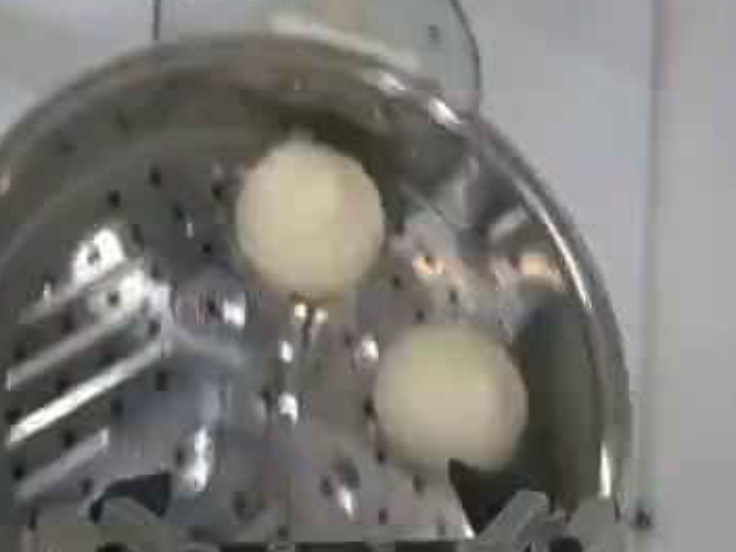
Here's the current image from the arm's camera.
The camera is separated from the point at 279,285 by 338 mm.
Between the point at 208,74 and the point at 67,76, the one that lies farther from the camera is the point at 67,76.
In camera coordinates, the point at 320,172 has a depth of 334 mm.
